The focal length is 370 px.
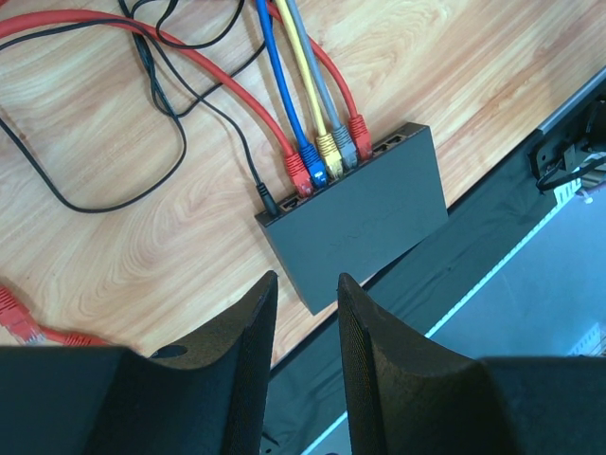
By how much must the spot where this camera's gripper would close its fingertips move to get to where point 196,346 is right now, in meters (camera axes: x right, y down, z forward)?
(-0.022, 0.004, -0.072)

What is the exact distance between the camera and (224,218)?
0.278m

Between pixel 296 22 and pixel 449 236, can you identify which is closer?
pixel 296 22

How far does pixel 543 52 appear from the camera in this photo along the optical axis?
0.363m

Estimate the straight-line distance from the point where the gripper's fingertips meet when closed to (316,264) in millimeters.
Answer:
153

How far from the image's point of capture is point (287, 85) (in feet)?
0.860

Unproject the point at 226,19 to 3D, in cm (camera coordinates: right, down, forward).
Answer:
(-5.2, -13.2, 23.0)

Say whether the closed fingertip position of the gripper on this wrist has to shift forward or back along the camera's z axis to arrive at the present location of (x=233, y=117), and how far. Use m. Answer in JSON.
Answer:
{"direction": "forward", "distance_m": 0.104}

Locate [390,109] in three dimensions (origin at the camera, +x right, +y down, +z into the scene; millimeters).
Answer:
(68, -101, 308)

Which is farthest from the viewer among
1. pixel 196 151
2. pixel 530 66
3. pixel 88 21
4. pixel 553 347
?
pixel 553 347

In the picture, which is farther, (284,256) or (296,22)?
(284,256)

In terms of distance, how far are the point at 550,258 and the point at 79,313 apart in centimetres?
55.3

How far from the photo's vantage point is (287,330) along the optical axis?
1.140ft

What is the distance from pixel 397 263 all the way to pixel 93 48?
1.003 feet

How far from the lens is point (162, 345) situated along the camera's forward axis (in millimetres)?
294

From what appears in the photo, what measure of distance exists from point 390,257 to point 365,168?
0.092 meters

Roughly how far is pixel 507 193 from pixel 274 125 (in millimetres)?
295

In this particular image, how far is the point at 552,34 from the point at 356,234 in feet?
0.933

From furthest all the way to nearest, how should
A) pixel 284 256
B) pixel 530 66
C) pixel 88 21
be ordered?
pixel 530 66 > pixel 284 256 > pixel 88 21

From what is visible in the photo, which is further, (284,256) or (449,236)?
(449,236)

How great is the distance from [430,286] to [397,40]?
253 mm

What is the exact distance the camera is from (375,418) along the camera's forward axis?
0.222ft

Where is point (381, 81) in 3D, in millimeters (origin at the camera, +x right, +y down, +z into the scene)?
(57, -119, 294)

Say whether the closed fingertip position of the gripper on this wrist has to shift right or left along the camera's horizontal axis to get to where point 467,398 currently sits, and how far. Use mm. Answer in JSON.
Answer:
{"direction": "right", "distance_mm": 17}

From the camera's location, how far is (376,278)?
0.375 metres

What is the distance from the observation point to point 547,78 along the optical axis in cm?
37.9

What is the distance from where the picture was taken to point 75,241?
0.780 feet
